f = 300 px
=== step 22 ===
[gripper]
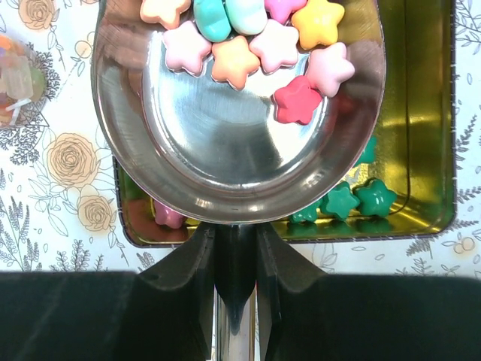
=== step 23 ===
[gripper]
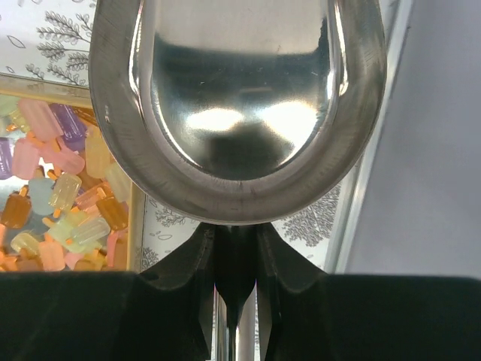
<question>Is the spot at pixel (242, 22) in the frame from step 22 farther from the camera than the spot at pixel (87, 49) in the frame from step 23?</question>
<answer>No.</answer>
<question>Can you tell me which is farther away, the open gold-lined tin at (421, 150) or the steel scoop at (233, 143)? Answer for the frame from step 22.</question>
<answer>The open gold-lined tin.</answer>
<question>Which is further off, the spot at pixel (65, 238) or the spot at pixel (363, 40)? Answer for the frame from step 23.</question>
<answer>The spot at pixel (65, 238).</answer>
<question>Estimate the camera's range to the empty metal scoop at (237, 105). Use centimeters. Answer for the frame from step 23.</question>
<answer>~12.8 cm.</answer>
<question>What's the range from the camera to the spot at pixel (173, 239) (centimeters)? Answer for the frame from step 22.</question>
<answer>~18.2 cm.</answer>
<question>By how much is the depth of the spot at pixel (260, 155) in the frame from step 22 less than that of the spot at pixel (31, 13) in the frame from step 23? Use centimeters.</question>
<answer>3.5 cm.</answer>
